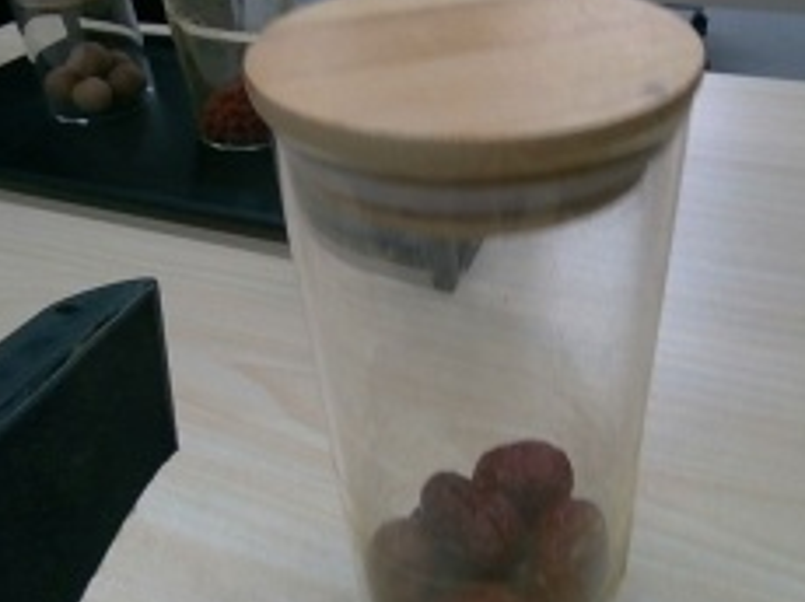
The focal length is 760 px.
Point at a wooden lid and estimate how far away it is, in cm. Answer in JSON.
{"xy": [435, 78], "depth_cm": 10.5}
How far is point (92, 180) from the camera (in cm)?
39.8
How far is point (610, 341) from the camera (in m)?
0.119
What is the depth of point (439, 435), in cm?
12.5
